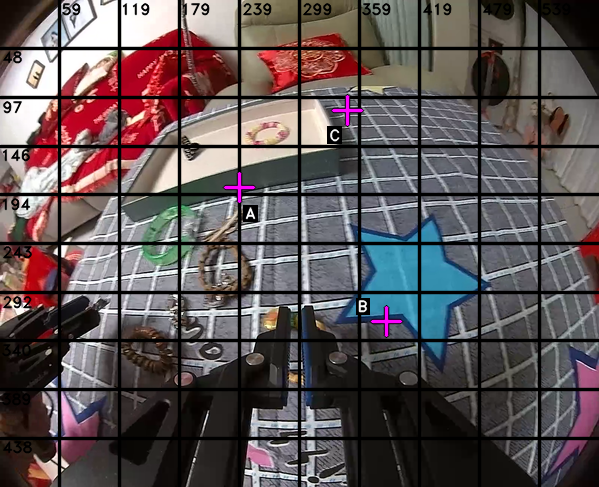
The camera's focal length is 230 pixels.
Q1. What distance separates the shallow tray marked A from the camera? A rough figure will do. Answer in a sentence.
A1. The shallow tray marked A sits about 25 cm away.

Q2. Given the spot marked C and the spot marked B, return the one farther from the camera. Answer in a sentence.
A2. The spot marked C is further.

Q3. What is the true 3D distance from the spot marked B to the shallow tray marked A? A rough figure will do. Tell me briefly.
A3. ~20 cm

